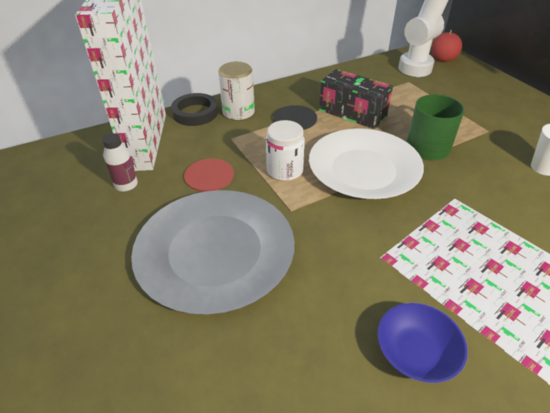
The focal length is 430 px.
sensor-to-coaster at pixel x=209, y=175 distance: 0.836 m.
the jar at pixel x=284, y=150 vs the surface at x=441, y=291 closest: The surface at x=441, y=291.
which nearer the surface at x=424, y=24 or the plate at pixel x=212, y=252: The plate at pixel x=212, y=252.
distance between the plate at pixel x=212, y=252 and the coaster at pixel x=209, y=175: 0.196 m.
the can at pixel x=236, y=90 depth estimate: 0.924 m.
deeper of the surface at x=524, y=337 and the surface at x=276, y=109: The surface at x=276, y=109.
